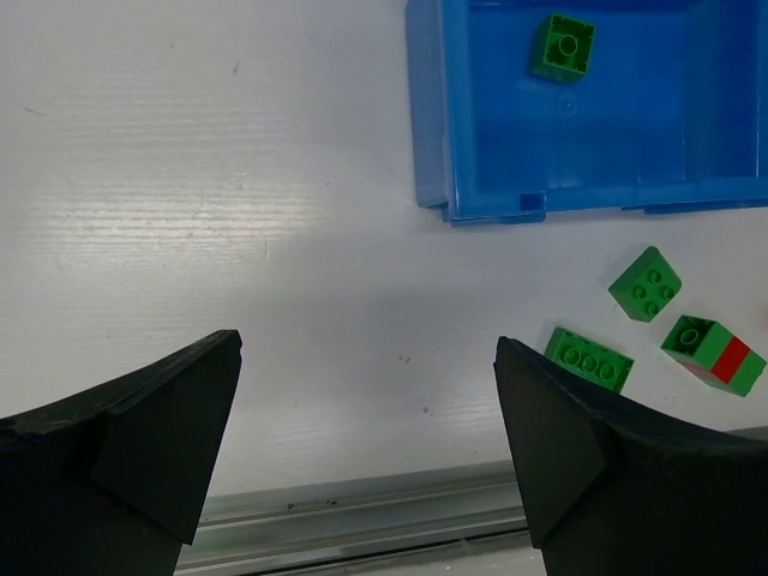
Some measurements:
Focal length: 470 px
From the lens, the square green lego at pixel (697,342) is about 34 cm away.
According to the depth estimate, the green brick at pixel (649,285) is 33 cm from the camera.
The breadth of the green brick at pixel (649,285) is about 4 cm.
